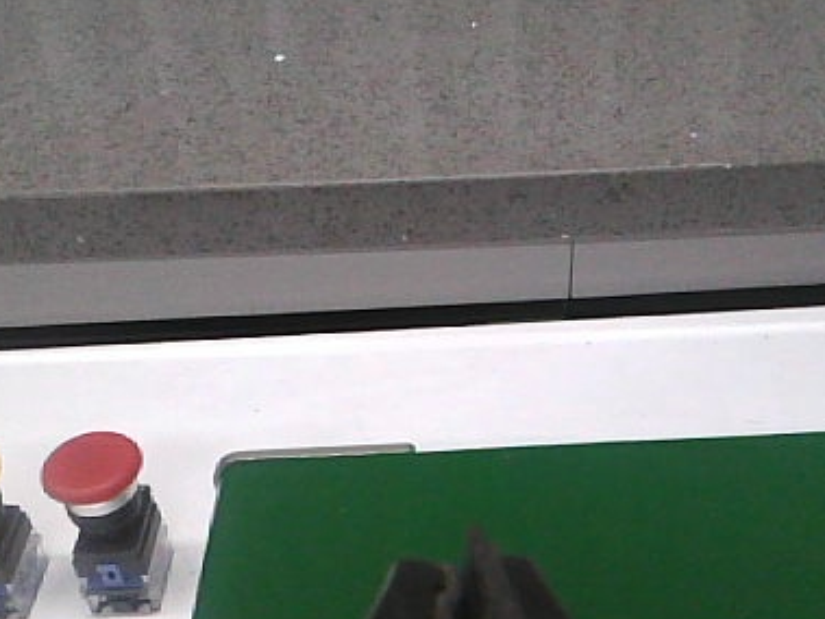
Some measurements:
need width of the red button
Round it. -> 4 cm
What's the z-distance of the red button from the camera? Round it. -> 42 cm
